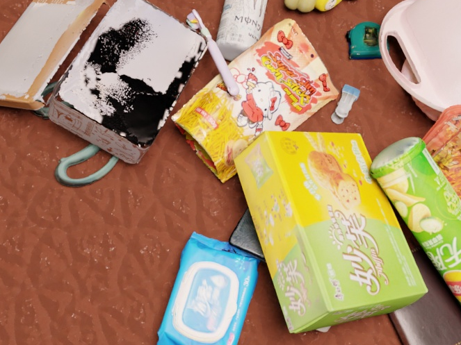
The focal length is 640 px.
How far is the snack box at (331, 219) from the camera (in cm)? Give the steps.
Endpoints: (299, 131), (361, 318)
Physical size ≈ 22.2 cm
Size in pixels = √((361 − 299)² + (318 − 131)²) = 197 px
Depth = focal length × physical size ÷ size in pixels = 640 × 22.2 ÷ 197 = 72.1 cm
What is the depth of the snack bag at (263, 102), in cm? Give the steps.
Endpoints: (191, 147), (317, 52)
Physical size ≈ 20.2 cm
Size in pixels = √((317 − 191)² + (147 − 52)²) = 158 px
Depth = focal length × physical size ÷ size in pixels = 640 × 20.2 ÷ 158 = 81.8 cm
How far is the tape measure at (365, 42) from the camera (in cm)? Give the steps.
Endpoints: (364, 21), (364, 59)
Physical size ≈ 5.3 cm
Size in pixels = 59 − 21 = 38 px
Depth = focal length × physical size ÷ size in pixels = 640 × 5.3 ÷ 38 = 89.3 cm
